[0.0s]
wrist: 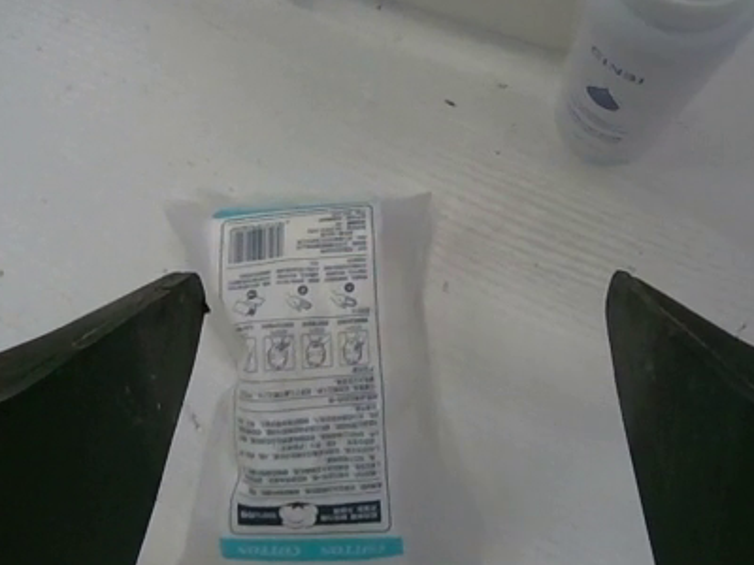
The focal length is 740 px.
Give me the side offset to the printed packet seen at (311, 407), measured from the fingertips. 0.034 meters left
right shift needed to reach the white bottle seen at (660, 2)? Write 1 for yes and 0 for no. 1
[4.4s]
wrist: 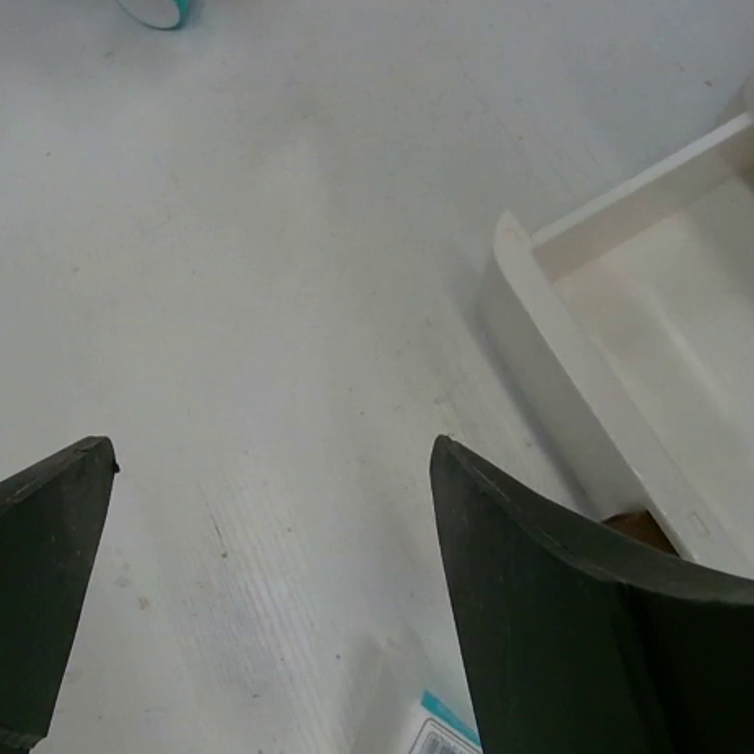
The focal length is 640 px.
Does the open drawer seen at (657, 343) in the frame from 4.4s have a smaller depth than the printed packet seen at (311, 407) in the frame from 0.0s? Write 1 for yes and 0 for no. 0
